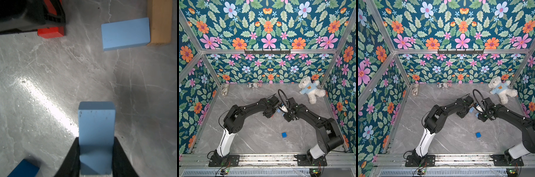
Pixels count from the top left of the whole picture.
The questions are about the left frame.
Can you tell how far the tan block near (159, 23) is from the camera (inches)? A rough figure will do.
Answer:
5 inches
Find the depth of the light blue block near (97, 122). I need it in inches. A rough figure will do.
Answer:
3 inches
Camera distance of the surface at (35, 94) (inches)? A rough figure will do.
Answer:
6 inches
